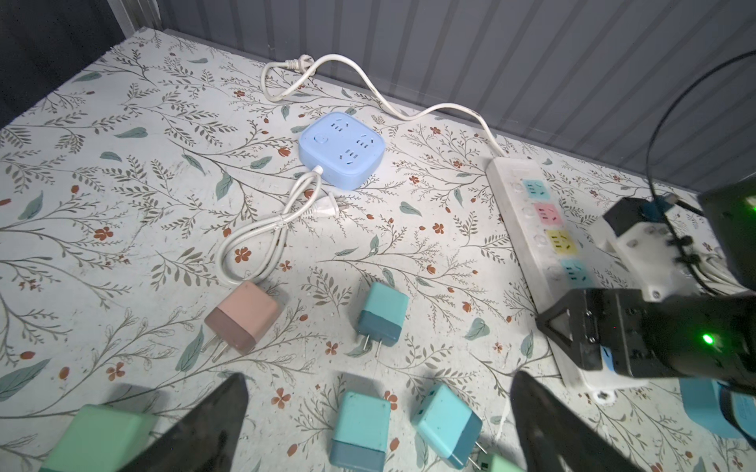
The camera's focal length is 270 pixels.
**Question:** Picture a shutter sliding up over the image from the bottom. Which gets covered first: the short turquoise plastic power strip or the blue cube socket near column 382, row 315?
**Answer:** the blue cube socket

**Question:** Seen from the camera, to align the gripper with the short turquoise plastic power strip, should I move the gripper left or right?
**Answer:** left

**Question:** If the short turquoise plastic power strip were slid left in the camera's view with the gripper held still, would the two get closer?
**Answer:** no

